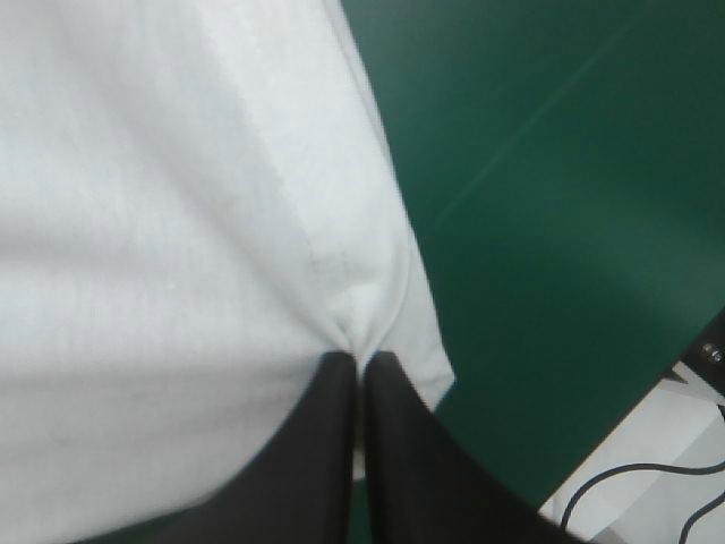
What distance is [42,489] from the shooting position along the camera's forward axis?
119mm

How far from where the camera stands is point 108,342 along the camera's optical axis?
0.371 ft

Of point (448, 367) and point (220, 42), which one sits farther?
point (448, 367)

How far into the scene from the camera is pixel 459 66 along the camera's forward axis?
12.0cm

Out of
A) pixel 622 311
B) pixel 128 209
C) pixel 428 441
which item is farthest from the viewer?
pixel 622 311

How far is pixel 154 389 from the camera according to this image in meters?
0.12

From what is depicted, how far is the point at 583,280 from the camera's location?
14.7 centimetres

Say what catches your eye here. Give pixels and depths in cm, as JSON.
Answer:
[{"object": "T-shirt", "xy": [171, 227], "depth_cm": 11.2}]

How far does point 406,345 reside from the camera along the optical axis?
13.2 centimetres

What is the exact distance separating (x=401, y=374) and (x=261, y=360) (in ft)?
0.11

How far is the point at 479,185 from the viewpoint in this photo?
0.13 meters

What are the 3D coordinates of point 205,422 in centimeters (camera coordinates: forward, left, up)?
(12.3, 3.3, -3.9)

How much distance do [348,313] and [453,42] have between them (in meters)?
0.06

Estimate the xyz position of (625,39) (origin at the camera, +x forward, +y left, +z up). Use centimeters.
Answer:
(12.8, -6.1, 4.6)

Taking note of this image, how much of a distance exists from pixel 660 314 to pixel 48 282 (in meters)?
0.15

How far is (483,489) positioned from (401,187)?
0.07 meters

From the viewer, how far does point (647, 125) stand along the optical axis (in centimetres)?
13.6

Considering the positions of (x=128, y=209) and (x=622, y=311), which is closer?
(x=128, y=209)
